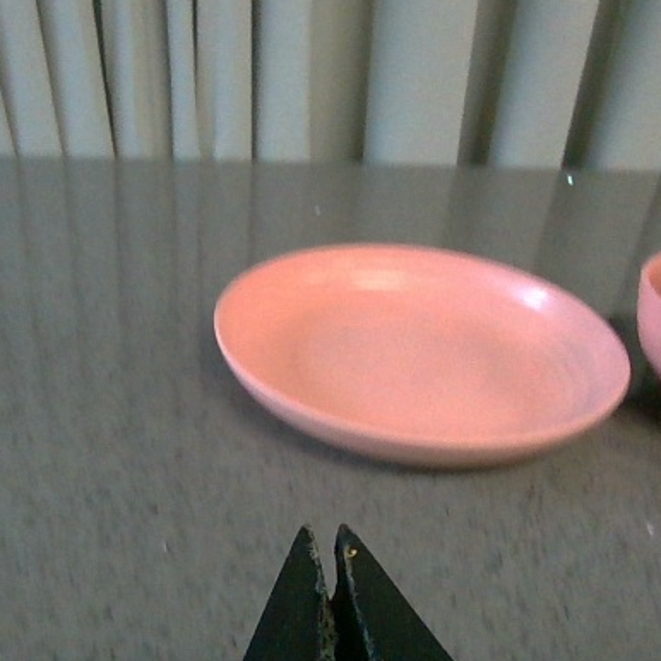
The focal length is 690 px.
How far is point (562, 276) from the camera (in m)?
0.461
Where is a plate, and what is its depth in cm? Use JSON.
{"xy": [411, 355], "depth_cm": 34.8}
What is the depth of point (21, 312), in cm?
39.0
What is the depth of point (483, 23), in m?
0.638
